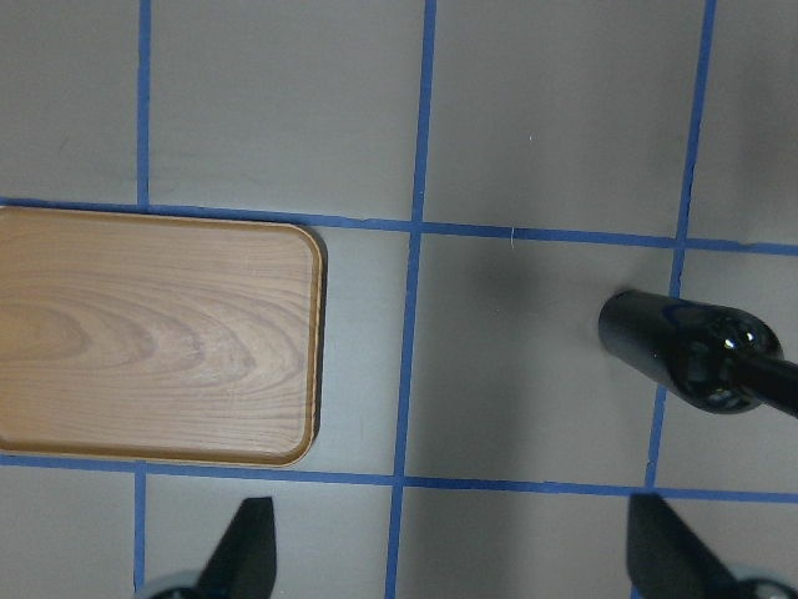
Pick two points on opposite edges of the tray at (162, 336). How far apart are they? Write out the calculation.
True size ≈ 22.2 cm
Opposite edges: (151, 458), (164, 217)
Apparent size = √((164 - 151)² + (458 - 217)²) = 241 px
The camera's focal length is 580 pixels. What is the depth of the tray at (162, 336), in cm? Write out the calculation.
Distance from the camera = focal length × true size / apparent size = 580 × 22.2 / 241 = 53.4 cm
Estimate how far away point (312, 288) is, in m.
0.520
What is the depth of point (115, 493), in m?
0.541
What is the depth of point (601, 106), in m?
0.509
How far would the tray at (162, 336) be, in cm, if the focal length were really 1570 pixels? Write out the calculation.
Distance from the camera = focal length × true size / apparent size = 1570 × 22.2 / 241 = 144.6 cm
